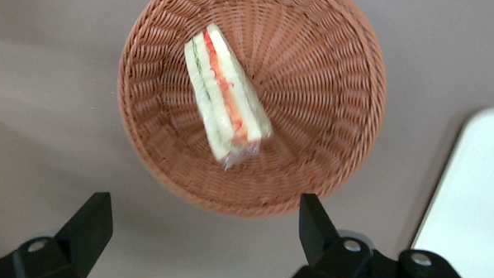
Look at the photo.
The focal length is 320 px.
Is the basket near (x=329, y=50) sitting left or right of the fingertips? Right
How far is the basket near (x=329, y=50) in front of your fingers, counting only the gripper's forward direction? About 22.4cm
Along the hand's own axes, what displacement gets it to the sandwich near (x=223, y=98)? Right 0.5cm, up 2.5cm, forward 14.9cm
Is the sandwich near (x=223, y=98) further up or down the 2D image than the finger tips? Up
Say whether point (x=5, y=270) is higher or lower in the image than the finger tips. Lower
